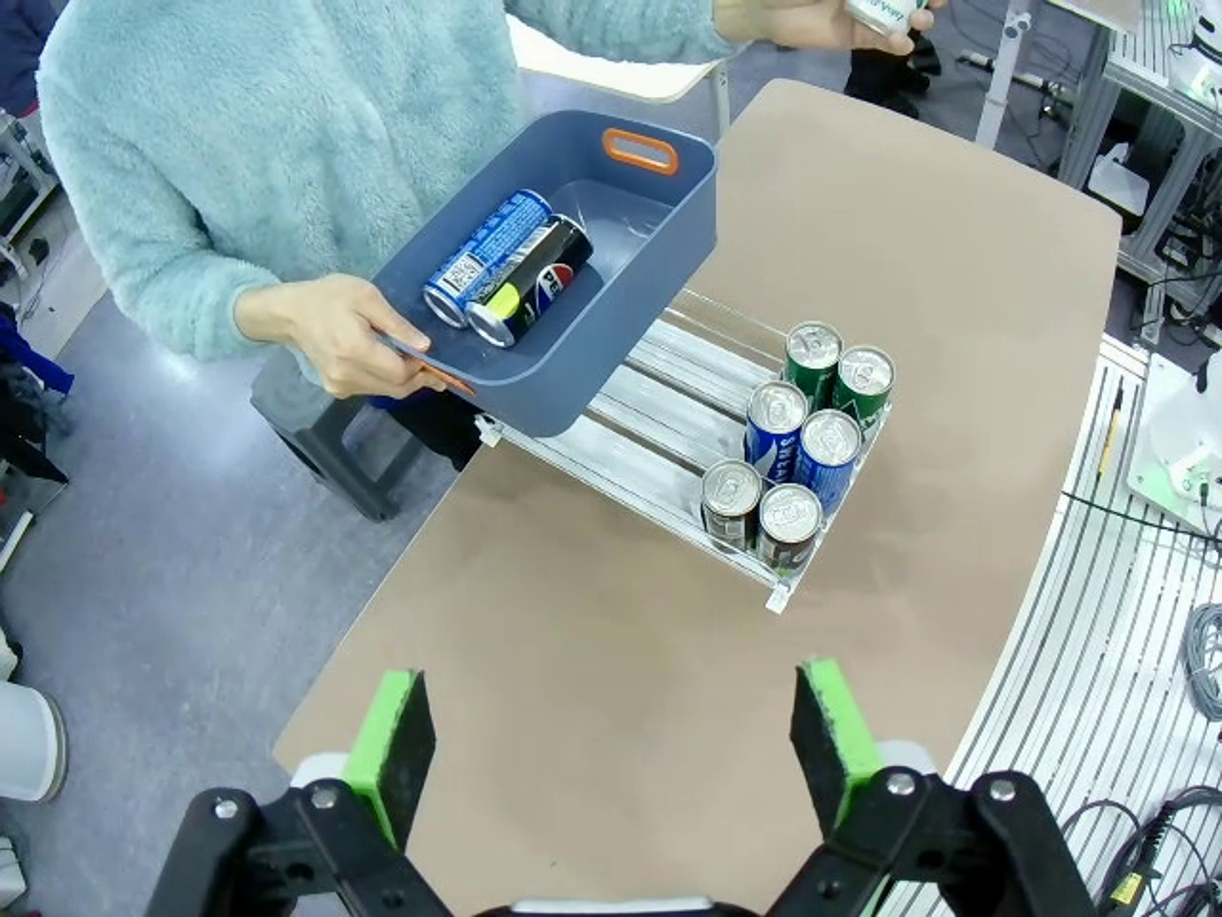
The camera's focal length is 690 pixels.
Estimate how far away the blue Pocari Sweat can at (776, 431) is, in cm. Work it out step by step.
Actual size ≈ 4.6 cm
Edge pixels: (747, 425), (799, 436)
Size in the image = √((799 - 747)² + (436 - 425)²) = 53 px
Depth = focal length × actual size / size in the image = 690 × 4.6 / 53 = 59.9 cm
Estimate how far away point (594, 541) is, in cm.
70.1
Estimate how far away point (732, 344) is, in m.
0.769
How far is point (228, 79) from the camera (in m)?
0.454
